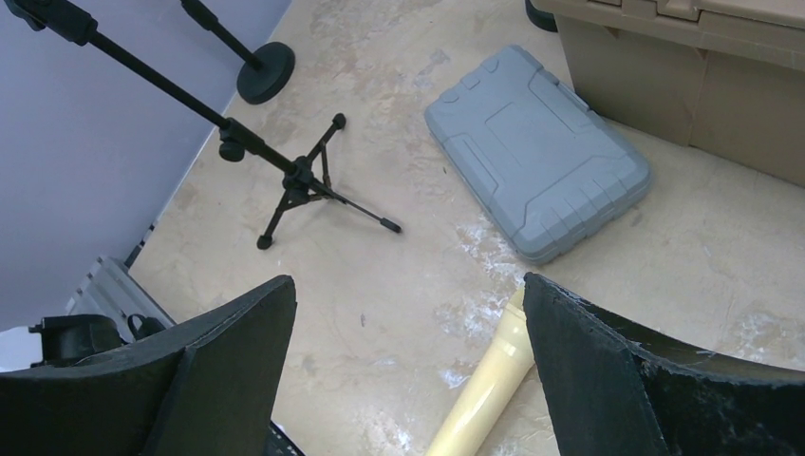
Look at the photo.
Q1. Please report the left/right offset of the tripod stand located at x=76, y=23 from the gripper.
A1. 21.1cm to the left, roughly.

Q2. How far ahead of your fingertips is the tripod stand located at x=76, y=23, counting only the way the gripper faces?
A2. 19.4cm from the fingertips.

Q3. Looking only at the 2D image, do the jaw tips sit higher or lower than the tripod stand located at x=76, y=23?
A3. The jaw tips are lower in the 2D image.

